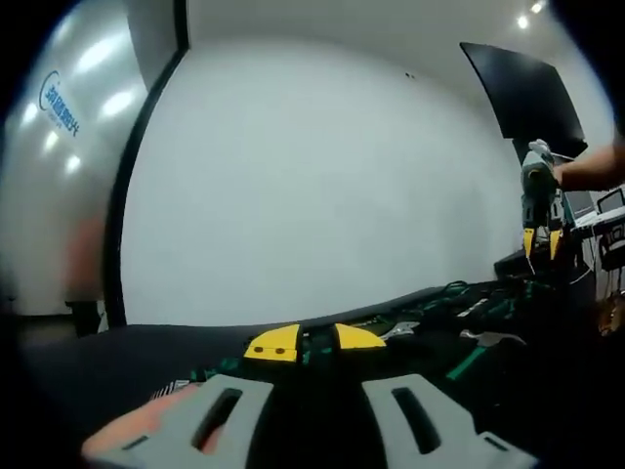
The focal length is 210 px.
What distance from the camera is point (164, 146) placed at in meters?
0.60

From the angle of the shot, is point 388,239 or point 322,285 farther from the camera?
point 388,239

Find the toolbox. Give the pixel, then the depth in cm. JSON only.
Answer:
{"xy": [469, 318], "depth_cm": 23.1}

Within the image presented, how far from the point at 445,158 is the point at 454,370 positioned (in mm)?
1291

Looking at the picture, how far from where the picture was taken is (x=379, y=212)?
2.619 ft

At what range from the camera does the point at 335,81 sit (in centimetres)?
92.7

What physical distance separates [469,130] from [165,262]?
2257 millimetres

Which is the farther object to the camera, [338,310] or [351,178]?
[351,178]

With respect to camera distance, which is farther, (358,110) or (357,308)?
(358,110)

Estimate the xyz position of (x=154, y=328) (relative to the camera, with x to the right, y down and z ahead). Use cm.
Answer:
(-46.6, 27.3, 41.2)

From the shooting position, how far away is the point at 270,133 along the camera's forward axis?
73.9 centimetres

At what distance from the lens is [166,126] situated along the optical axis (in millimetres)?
614

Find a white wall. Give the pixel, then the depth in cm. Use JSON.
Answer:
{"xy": [312, 176], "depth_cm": 74.7}

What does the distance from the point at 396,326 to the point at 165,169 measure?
2.765 feet

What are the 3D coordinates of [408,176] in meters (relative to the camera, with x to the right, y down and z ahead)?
(0.443, -0.278, 0.897)

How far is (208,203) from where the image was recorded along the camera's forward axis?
2.025ft

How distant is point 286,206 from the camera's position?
2.275 feet

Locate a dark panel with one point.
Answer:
(522, 88)

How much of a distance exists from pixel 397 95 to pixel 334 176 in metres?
0.89

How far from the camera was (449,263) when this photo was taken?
2.848ft
